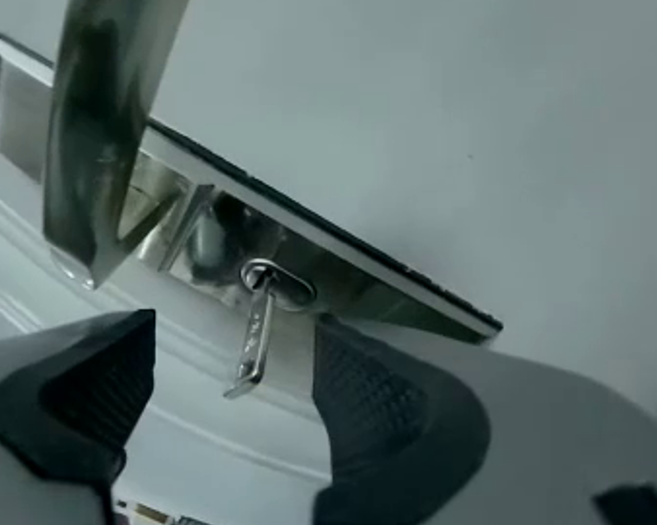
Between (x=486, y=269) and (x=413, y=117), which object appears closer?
(x=413, y=117)

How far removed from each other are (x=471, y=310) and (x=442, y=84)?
4.49 inches

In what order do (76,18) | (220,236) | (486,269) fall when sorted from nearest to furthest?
(76,18), (220,236), (486,269)

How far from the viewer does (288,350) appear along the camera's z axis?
19.4 cm

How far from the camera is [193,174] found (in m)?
0.105

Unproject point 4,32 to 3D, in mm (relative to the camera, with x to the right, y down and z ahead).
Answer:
(-163, -111, 58)

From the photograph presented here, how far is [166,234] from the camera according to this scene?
0.122m

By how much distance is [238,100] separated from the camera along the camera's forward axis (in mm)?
96

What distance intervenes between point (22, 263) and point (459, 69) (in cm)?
30.2

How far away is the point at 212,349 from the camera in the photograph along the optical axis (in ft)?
0.656

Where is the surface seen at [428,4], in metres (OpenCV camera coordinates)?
(0.041, -0.082, 0.077)

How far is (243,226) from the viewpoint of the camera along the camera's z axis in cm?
12.0

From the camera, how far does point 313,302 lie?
15.0 centimetres

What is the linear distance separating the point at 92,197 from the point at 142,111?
2.6 centimetres

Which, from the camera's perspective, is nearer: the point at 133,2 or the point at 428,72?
the point at 133,2

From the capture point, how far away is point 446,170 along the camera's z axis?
0.116m

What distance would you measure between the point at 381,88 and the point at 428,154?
3.2 cm

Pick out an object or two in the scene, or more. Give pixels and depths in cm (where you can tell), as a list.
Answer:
- lever handle [123,20]: 2.9 cm
- small silver key [255,331]
- metal lock plate [199,175]: 10.6 cm
